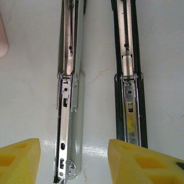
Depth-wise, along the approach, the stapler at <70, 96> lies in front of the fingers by 9 centimetres.
